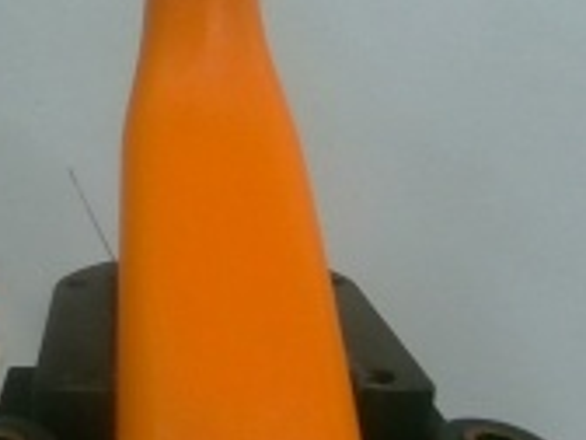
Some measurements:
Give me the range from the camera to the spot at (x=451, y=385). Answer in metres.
About 0.17 metres from the camera.
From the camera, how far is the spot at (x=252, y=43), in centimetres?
Close to 11 centimetres.
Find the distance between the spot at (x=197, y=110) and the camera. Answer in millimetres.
96 millimetres.
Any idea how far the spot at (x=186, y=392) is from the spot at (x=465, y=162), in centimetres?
About 16 centimetres, straight-line.
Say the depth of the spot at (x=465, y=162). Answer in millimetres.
The spot at (x=465, y=162) sits about 216 millimetres away.
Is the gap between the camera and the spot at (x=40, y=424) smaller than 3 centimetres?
No
